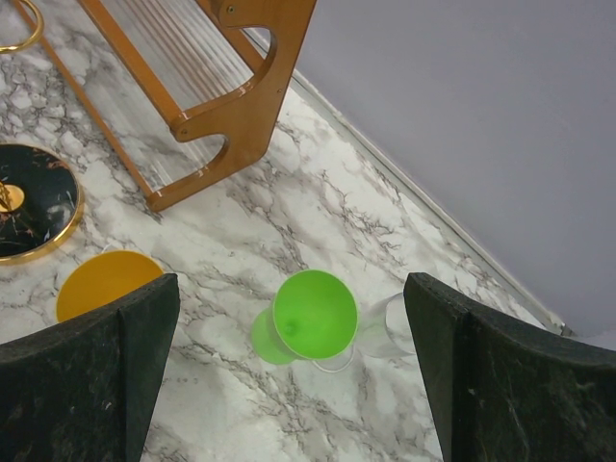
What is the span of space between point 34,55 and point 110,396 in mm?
643

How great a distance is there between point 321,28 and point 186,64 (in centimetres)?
22.7

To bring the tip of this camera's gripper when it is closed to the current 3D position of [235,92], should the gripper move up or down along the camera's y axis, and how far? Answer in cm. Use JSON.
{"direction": "up", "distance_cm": 16.7}

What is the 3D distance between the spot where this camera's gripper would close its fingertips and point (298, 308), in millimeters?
284

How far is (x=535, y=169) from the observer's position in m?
0.508

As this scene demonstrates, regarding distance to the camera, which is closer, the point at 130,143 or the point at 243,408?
the point at 243,408

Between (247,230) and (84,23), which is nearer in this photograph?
(247,230)

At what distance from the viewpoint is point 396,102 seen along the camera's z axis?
0.589m

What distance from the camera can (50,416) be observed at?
7.3cm

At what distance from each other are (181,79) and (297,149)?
21.6cm

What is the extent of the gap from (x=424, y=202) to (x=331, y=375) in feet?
1.087

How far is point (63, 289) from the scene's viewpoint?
0.300 metres

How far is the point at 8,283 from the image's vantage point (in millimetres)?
431

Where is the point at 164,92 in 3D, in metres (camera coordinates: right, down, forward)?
(-0.153, -0.147, 0.396)

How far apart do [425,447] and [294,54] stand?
512mm

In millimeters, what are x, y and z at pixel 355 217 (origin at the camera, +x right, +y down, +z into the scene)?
(72, -25, 599)

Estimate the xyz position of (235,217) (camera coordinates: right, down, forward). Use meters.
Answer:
(-0.106, -0.022, 0.541)

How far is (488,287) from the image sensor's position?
62.3cm

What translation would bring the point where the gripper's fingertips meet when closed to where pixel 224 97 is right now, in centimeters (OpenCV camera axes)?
(-8.3, -16.1, 24.9)

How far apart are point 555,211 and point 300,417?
44.4 cm

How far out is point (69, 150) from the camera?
508mm

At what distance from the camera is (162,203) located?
49.6cm

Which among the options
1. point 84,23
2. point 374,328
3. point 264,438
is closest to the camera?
point 374,328

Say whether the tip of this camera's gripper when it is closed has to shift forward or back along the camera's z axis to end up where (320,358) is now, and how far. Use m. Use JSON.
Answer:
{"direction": "forward", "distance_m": 0.195}

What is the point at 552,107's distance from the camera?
1.460 feet

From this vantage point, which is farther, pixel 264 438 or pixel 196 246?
pixel 196 246

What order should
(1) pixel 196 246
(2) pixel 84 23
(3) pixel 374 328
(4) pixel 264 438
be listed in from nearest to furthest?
(3) pixel 374 328, (4) pixel 264 438, (1) pixel 196 246, (2) pixel 84 23
